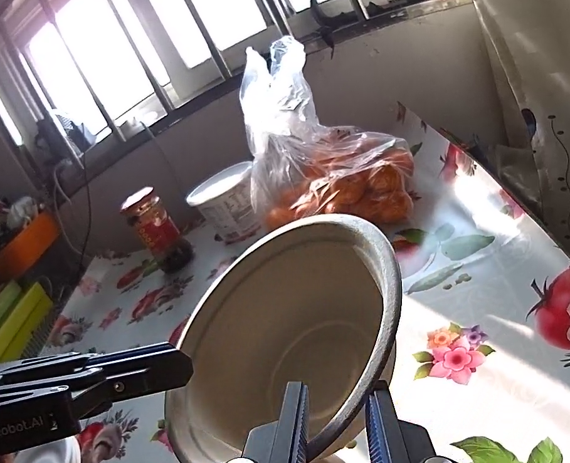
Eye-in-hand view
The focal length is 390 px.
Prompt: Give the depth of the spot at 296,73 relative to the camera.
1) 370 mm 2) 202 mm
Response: 1) 370 mm

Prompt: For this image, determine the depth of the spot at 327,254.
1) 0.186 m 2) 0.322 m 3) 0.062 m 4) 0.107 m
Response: 1) 0.186 m

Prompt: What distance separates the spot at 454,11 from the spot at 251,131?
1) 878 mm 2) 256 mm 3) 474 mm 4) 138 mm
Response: 3) 474 mm

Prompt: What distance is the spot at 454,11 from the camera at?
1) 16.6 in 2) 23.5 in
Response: 2) 23.5 in

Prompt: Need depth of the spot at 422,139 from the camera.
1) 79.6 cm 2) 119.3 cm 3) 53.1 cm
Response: 3) 53.1 cm

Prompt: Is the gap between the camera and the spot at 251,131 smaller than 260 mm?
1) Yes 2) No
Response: 2) No

